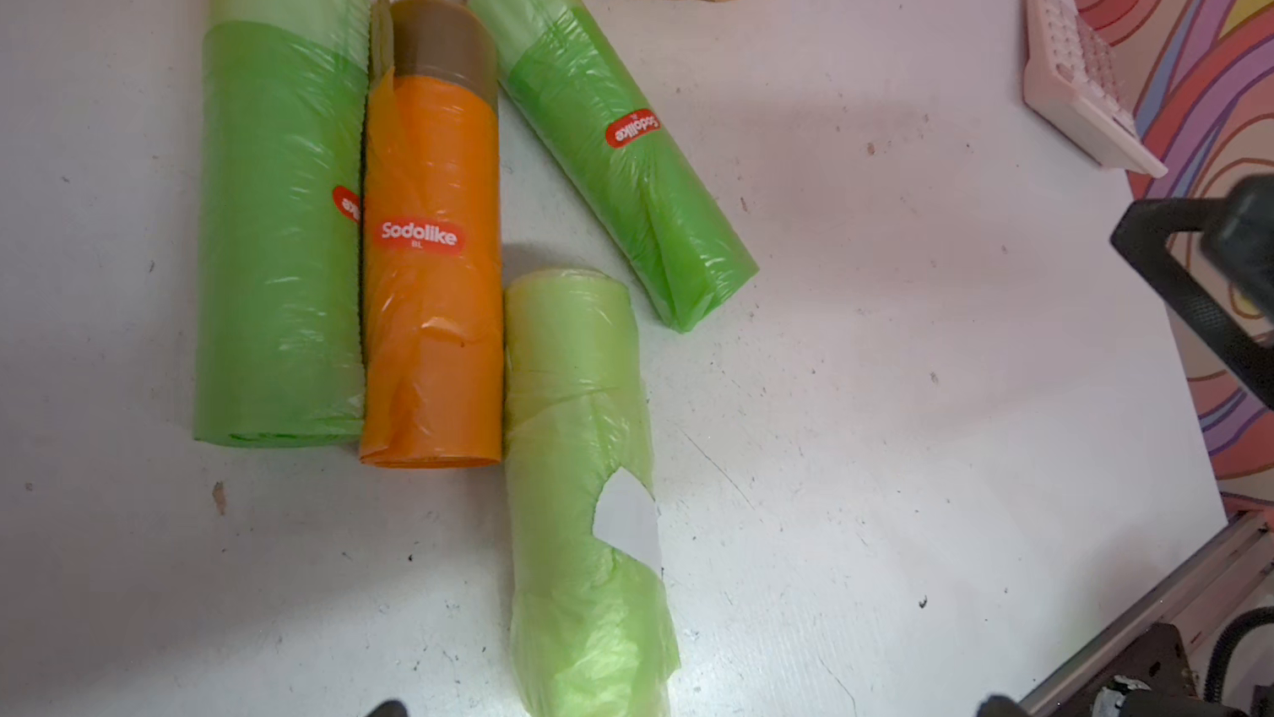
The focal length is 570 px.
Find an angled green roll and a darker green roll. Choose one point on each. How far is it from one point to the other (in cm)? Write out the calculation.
Angled green roll: at (618, 154), depth ≈ 22.2 cm
Darker green roll: at (276, 252), depth ≈ 16.3 cm
Offset in the image plane ≈ 10.5 cm
Depth offset = 22.2 - 16.3 = 5.9 cm
Distance = √(offset in the image plane² + depth offset²) = √(10.5² + 5.9²) = 12.0 cm
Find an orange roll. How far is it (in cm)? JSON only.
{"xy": [432, 311], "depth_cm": 17.7}
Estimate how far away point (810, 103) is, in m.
0.327
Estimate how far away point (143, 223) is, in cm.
18.0
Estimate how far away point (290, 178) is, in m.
0.168
